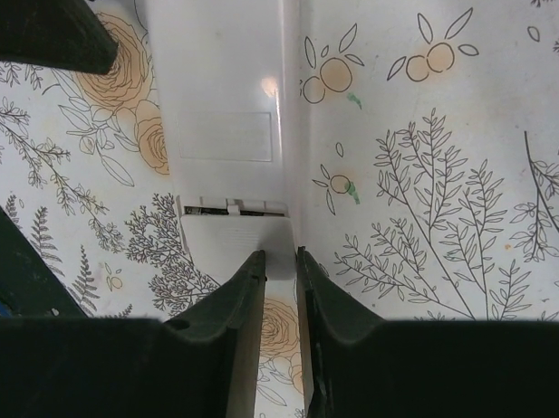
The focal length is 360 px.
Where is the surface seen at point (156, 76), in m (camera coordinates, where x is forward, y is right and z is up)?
(0.130, -0.045, 0.048)

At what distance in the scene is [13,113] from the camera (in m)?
0.176

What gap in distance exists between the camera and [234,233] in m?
0.147

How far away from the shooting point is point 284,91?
0.399 feet

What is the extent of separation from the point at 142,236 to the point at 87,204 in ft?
0.111

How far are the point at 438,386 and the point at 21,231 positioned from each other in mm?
239

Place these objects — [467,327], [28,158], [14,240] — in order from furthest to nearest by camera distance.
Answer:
[14,240]
[28,158]
[467,327]

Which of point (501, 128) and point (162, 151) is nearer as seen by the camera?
point (501, 128)

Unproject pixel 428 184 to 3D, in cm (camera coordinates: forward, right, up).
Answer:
(14.0, 5.9, 1.0)

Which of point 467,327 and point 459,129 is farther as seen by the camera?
point 459,129

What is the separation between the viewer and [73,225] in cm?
19.4

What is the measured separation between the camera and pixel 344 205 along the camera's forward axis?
0.152 m

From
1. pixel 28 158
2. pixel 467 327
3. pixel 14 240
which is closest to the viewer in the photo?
pixel 467 327

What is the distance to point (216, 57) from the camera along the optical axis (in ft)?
0.398

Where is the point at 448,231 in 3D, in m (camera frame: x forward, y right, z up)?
(0.145, 0.070, -0.009)

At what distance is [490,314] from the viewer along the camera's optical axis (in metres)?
0.153

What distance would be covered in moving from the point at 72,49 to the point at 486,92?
0.138m

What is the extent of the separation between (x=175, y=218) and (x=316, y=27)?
106 mm

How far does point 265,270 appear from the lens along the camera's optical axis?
0.497 feet

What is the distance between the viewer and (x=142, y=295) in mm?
201

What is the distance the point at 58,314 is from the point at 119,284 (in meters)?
0.065

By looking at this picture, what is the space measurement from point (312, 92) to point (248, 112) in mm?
28
